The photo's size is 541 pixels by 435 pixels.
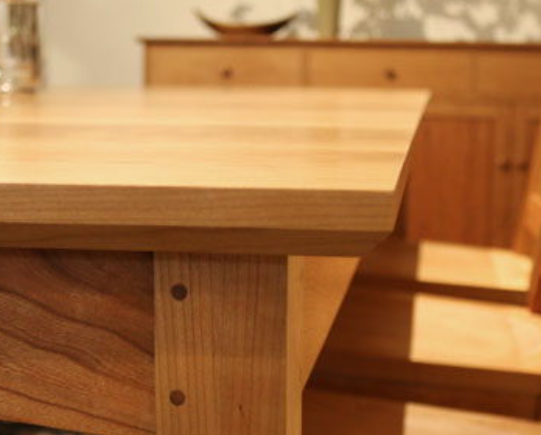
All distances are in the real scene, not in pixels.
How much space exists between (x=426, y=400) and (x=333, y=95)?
1.85 feet

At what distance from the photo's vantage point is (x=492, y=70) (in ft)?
11.1

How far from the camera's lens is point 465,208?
11.3 ft

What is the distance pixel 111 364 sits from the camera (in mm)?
613

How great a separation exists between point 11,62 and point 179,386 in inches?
48.4

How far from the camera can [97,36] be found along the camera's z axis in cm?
421

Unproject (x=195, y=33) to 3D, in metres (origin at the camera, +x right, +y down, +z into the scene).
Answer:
(-0.27, -0.66, 4.17)

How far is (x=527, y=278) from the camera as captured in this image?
1937 mm

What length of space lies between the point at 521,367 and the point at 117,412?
3.07ft

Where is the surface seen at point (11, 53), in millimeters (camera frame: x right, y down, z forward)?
(-390, -246, 1736)

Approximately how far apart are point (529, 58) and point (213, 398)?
2.93 m

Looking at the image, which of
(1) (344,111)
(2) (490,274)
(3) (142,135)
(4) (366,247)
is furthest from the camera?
(2) (490,274)

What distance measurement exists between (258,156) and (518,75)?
9.18 feet

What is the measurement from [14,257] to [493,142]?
292cm

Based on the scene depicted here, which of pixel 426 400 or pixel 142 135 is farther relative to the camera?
pixel 426 400

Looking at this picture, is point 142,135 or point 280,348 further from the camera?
point 142,135

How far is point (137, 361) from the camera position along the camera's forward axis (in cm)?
61

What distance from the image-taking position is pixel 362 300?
1788 mm

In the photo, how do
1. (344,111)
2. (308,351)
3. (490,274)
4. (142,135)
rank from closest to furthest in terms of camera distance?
(308,351) < (142,135) < (344,111) < (490,274)

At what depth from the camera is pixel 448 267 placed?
2069 mm

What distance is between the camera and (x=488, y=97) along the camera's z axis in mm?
3385

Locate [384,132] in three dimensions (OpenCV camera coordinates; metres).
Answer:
(0.09, -0.07, 0.92)

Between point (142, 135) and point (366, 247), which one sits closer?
point (366, 247)
